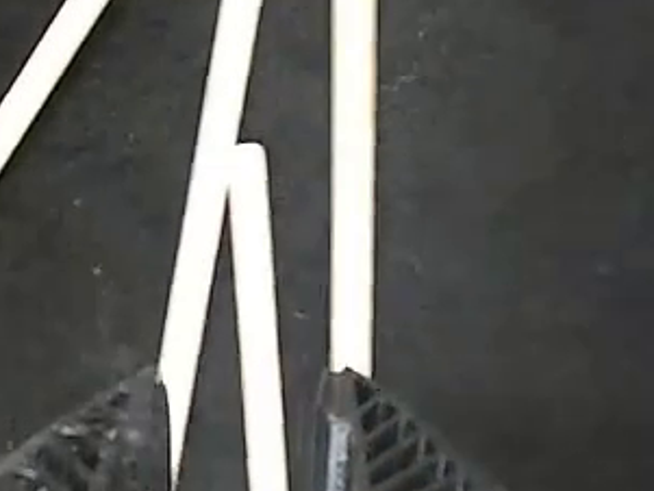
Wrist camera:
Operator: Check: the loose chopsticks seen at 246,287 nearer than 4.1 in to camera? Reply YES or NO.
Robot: NO.
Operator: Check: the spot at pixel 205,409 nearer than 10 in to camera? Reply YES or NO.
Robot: YES.
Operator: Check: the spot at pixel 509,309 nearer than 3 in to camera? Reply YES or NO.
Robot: NO.
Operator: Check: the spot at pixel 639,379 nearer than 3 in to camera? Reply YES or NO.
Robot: NO.
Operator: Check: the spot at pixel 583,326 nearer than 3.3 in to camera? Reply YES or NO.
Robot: NO.
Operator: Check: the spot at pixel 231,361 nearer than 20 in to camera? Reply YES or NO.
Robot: YES.
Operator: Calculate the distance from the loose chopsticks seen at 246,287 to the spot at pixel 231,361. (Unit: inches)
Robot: Approximately 0.5 in.
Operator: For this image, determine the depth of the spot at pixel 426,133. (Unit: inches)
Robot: It's 7.1 in away.
